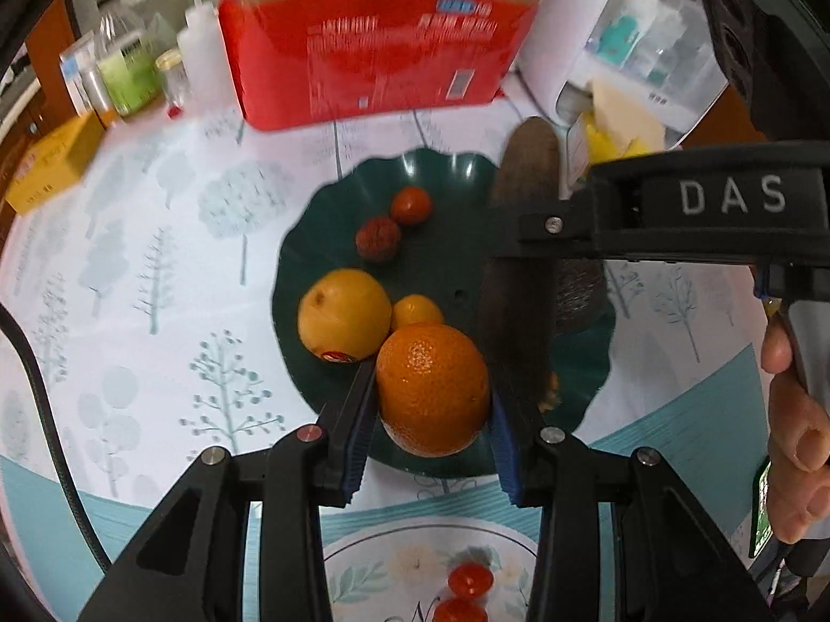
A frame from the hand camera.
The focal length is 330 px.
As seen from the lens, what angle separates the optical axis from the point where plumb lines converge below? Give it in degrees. 21°
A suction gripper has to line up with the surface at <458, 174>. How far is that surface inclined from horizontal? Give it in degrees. 26°
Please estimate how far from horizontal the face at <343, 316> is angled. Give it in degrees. 22°
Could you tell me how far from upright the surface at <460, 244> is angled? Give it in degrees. 89°
